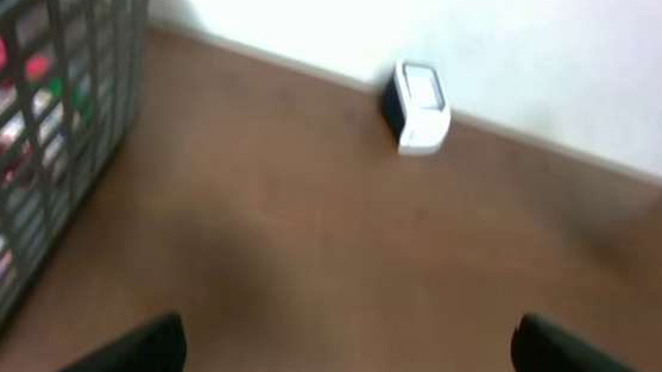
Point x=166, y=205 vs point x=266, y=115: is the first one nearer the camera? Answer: Yes
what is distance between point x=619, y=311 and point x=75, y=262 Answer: 711 mm
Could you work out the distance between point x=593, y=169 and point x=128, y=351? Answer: 957 mm
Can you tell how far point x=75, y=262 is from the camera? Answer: 352 mm
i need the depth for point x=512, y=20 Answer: 611 mm
